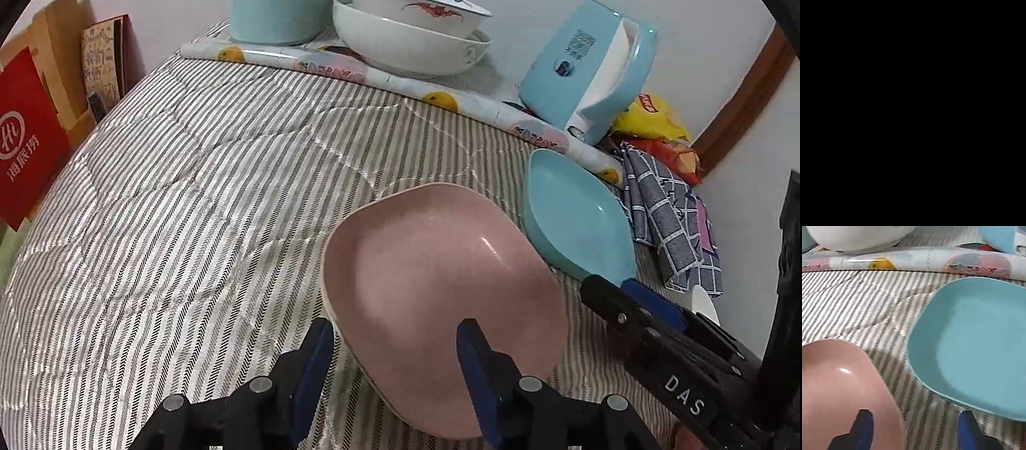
Q: Tell me the distance from the camera to the pink square plate at pixel column 811, row 405. In centimetres, please.
A: 19.0
Q: Of the surface at column 824, row 400 and the surface at column 918, row 279, which sits deeper in the scene?
A: surface at column 918, row 279
Q: I'm wondering how far the pink square plate at pixel column 811, row 405 is from the light blue square plate at pixel column 996, row 344. In centimetres, please.
A: 17.7
Q: what is distance of the surface at column 814, row 274 to the camera
In centimetres, please.
A: 34.2
